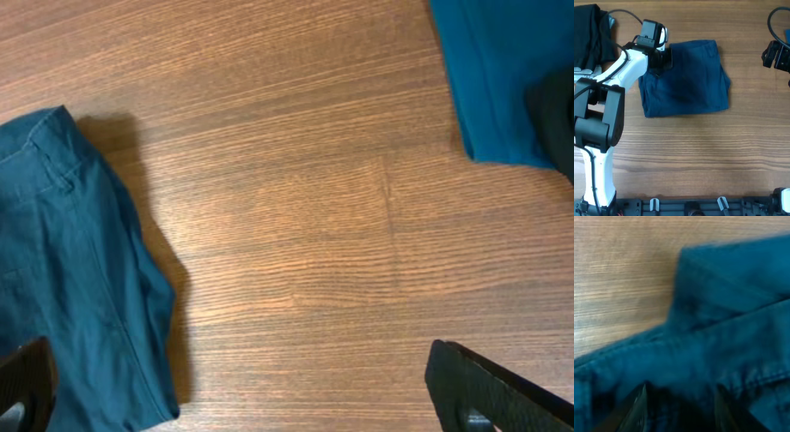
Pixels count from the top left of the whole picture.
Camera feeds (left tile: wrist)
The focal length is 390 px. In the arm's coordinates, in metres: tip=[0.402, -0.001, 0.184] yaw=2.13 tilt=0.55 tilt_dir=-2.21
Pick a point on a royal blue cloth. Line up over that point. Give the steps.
Royal blue cloth: at (504, 60)
Going straight down, the gripper lands at: (307, 283)
Gap right in the picture ≈ 0.131 m
Gap up in the picture ≈ 0.151 m
Picture right, in the arm's axes = (cos(yaw), sin(yaw)) = (cos(2.13), sin(2.13)) = (-0.531, 0.848)
Picture up, in the arm's axes = (-sin(yaw), cos(yaw)) = (-0.848, -0.531)
Move = gap right · picture right + gap up · picture up = 0.131 · (-0.531, 0.848) + 0.151 · (-0.848, -0.531) = (-0.198, 0.031) m
Target = tip + move = (0.402, -0.001) + (-0.198, 0.031) = (0.204, 0.030) m
Length of the move = √((-0.198)² + 0.031²) = 0.200 m
Lined up before moving (within 0.02 m)? 0.200 ≥ 0.02, so no
